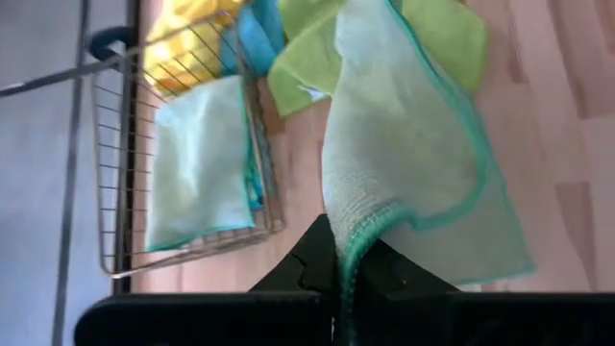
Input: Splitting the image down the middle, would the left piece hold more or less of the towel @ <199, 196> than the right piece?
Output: more
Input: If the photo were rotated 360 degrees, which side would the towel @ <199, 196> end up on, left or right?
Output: left
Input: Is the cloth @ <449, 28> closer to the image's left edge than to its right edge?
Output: no
